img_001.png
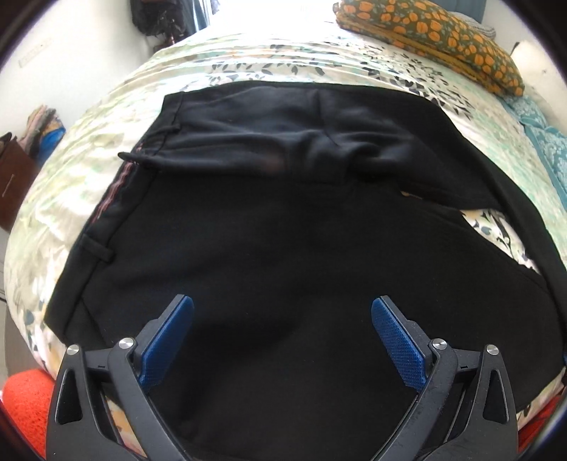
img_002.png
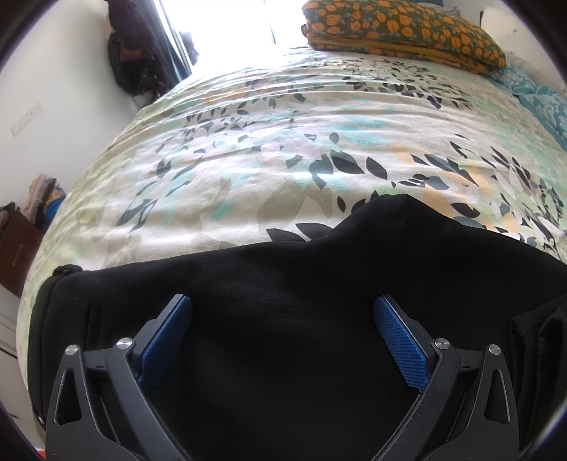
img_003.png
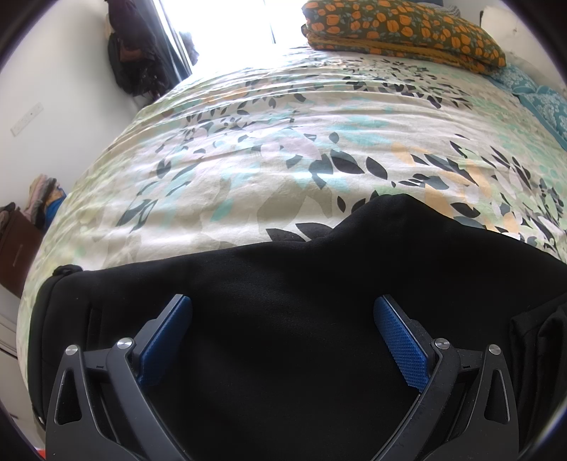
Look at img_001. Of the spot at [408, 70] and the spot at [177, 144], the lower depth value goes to the spot at [177, 144].
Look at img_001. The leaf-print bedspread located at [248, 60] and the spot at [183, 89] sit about 0.154 m from each other.
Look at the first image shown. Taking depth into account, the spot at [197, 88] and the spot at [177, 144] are 0.198 m apart.
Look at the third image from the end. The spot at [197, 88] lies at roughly 0.302 m from the camera.
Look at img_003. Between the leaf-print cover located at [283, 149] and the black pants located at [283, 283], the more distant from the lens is the leaf-print cover.
